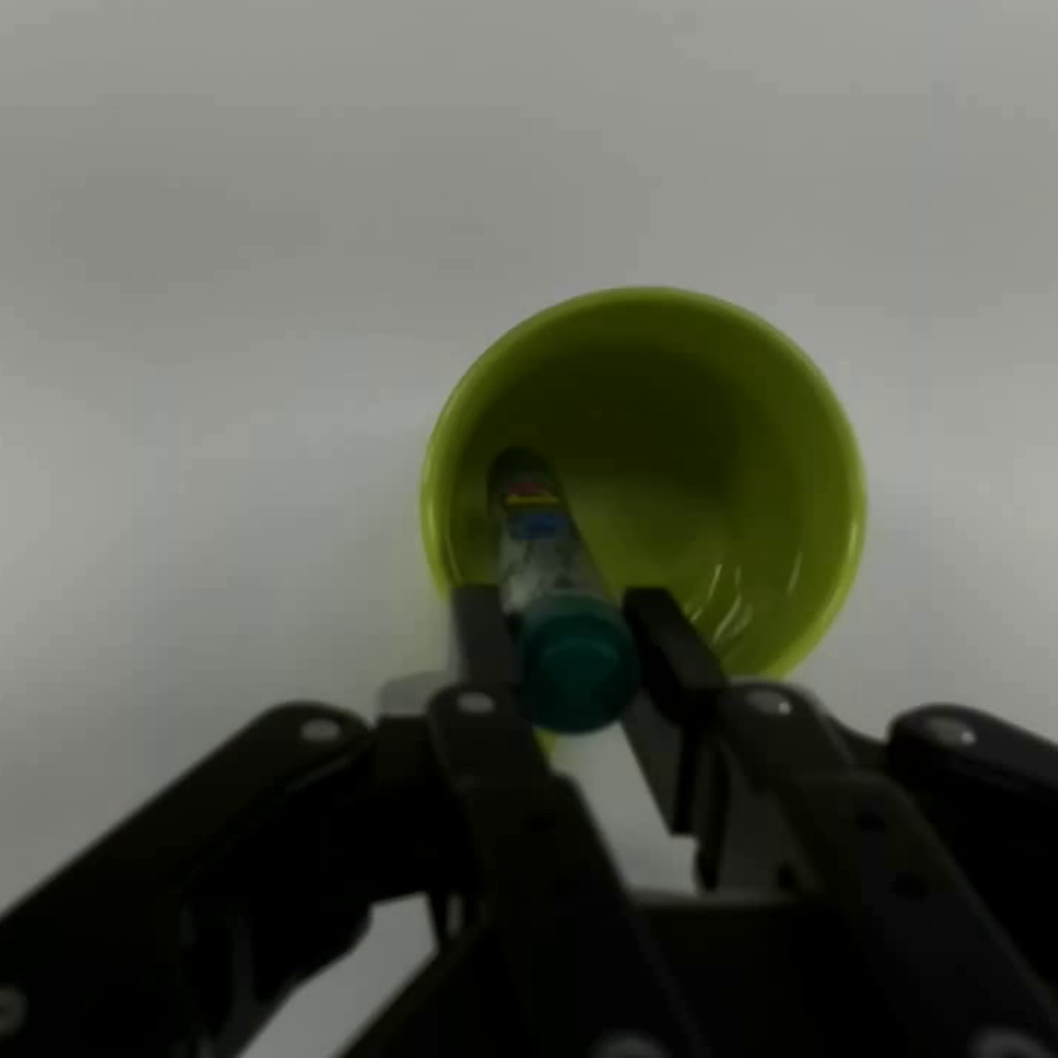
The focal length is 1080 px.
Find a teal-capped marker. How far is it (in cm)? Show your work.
Pixel: (579, 678)
Opposite edges: (503, 599), (599, 580)
Size in pixels = sqrt((599 - 503)**2 + (599 - 580)**2) = 98 px
Real size ~ 1.5 cm
Distance from the camera = focal length * real size / size in pixels = 1080 * 1.5 / 98 = 16.5 cm
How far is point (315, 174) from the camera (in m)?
0.312
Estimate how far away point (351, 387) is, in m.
0.307
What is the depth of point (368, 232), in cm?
31.0
